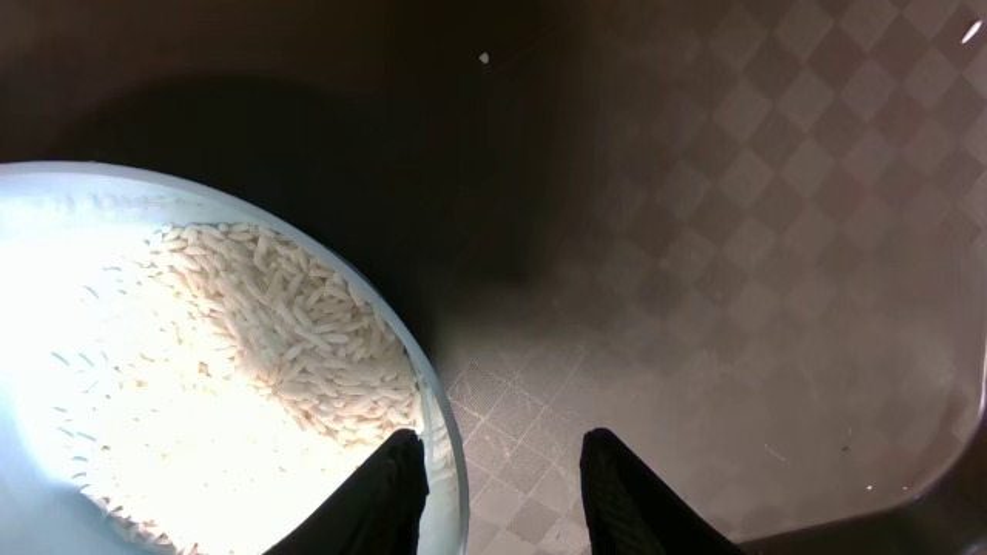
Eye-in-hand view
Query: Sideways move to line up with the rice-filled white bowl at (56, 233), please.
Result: Looks like 9.3 cm left.
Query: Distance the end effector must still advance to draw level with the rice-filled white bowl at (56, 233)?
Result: 2.8 cm forward.
